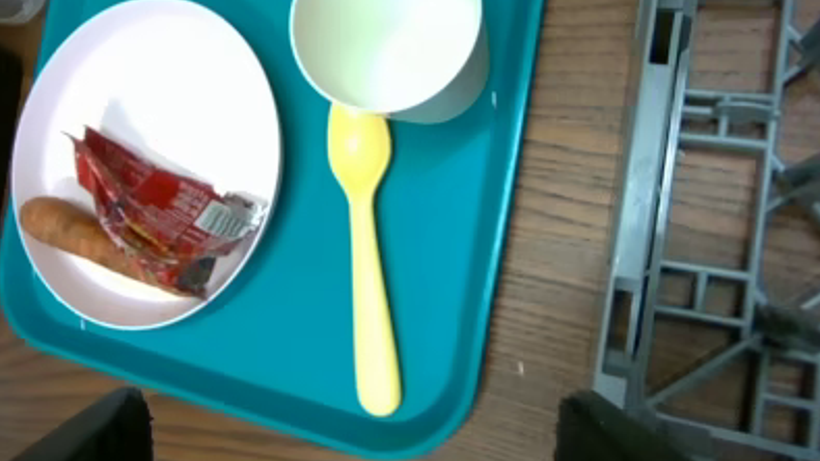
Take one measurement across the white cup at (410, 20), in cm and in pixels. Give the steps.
Real size ≈ 7.6 cm
Edge pixels: (291, 20), (482, 20)
Size in pixels = 482 − 291 = 191 px
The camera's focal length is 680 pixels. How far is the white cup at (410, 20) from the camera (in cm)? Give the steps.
Depth = focal length × real size ÷ size in pixels = 680 × 7.6 ÷ 191 = 27.1 cm
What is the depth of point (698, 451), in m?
0.23
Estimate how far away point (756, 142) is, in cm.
26.4
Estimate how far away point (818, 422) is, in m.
0.25
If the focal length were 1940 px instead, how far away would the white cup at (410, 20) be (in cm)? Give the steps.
Depth = focal length × real size ÷ size in pixels = 1940 × 7.6 ÷ 191 = 77.2 cm
